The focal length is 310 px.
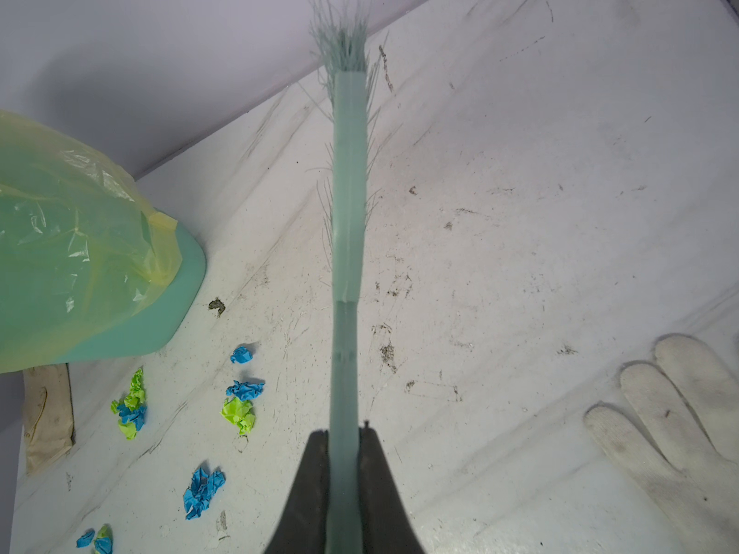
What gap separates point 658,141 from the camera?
0.935 feet

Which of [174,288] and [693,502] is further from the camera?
[174,288]

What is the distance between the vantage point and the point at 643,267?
274 mm

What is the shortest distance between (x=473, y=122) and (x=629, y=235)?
0.564 feet

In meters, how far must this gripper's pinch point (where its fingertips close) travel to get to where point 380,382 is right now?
0.24

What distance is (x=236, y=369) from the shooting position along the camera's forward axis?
395 mm

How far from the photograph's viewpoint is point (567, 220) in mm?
298

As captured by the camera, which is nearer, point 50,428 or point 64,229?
point 64,229

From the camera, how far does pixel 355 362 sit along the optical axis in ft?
0.32

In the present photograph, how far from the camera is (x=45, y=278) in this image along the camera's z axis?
250 mm

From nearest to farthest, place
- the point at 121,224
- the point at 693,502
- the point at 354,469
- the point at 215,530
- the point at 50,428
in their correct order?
the point at 354,469 < the point at 693,502 < the point at 121,224 < the point at 215,530 < the point at 50,428

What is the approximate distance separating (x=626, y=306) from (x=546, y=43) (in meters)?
0.25

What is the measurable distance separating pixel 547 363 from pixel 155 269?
0.41 meters

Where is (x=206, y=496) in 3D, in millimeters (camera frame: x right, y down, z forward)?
(-199, 250, 368)

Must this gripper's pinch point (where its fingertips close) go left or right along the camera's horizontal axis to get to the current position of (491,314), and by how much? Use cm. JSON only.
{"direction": "right", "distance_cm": 12.3}

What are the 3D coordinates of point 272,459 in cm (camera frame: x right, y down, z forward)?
(-11.4, 19.8, 35.7)

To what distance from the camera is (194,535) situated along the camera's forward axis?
37.5 cm

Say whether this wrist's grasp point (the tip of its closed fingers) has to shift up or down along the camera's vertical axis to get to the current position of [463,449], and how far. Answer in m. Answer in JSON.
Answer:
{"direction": "down", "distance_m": 0.098}

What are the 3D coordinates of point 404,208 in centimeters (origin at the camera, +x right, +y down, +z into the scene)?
(3.7, -7.2, 35.2)

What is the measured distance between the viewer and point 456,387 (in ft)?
1.00

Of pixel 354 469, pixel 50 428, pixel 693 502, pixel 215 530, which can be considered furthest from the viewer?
pixel 50 428

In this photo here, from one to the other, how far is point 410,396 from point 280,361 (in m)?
0.16

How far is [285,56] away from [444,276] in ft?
1.22

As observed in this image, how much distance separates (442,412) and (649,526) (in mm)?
151

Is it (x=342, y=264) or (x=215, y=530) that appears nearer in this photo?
(x=342, y=264)

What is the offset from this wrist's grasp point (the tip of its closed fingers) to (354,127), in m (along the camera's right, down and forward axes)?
(0.005, -0.091, 0.000)

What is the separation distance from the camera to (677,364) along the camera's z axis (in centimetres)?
25.6
